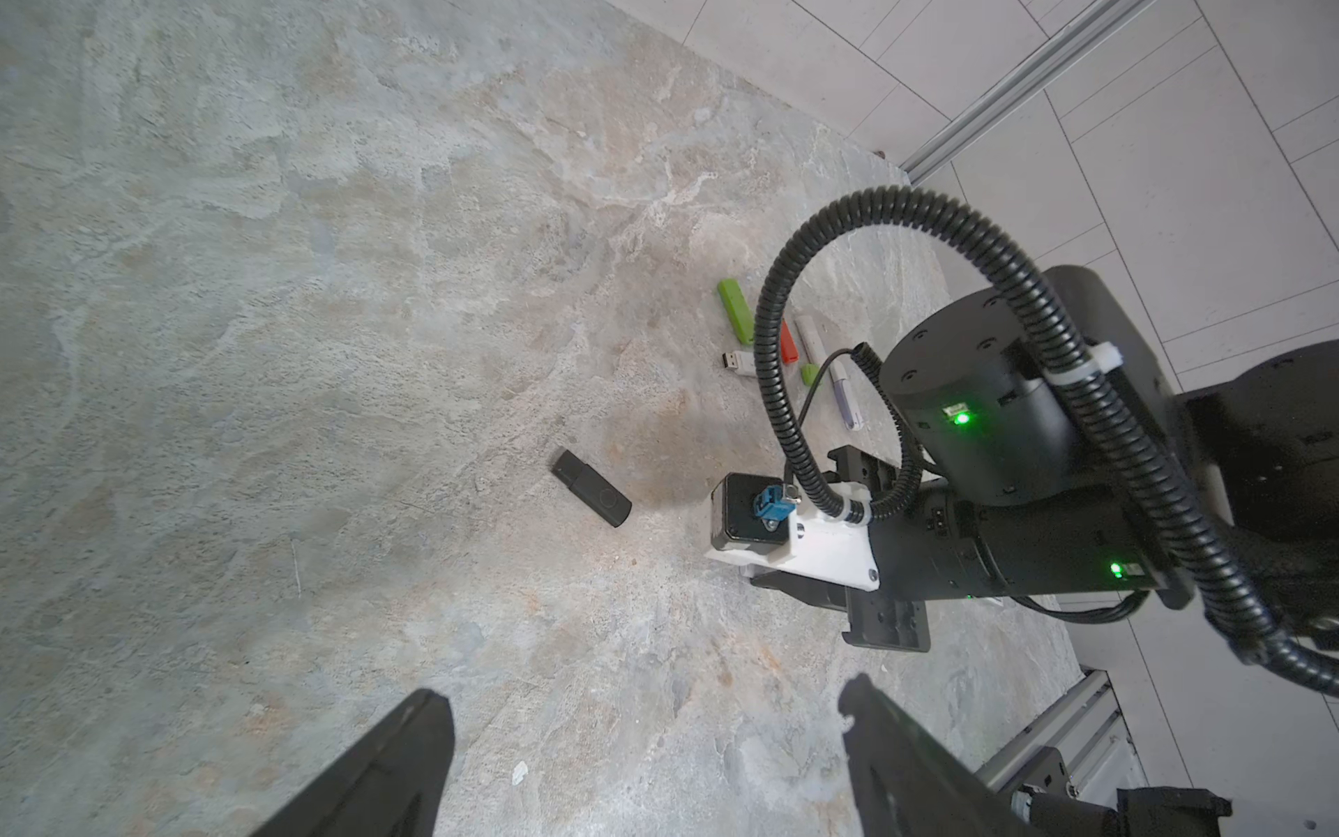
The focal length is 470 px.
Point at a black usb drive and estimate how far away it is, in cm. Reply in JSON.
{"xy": [591, 487], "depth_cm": 27.6}
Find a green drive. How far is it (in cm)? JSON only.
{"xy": [733, 311], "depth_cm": 39.2}
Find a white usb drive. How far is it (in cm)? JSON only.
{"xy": [736, 363], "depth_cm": 37.7}
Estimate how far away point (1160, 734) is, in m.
0.568
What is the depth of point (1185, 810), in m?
0.336
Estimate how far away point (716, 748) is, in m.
0.279
